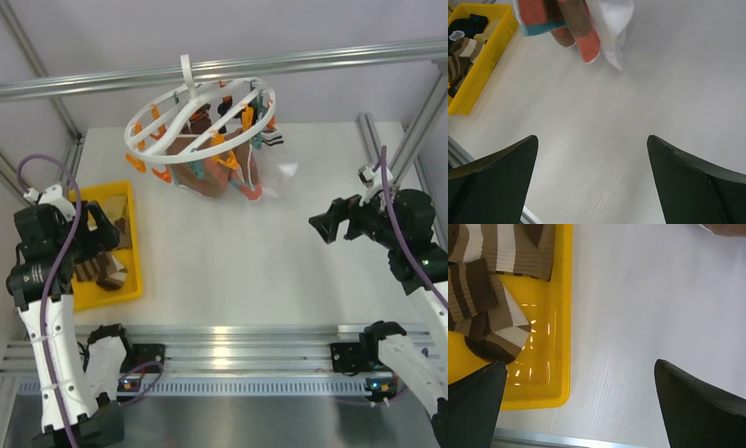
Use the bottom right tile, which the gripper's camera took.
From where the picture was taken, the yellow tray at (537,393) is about 34.3 cm away.
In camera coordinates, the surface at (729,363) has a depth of 49.7 cm.
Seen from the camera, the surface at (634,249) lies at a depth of 42.3 cm.
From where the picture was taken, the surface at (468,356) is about 34.1 cm away.
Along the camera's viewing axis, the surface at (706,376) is 48.1 cm out.
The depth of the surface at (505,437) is 36.8 cm.
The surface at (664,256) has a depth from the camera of 44.1 cm.
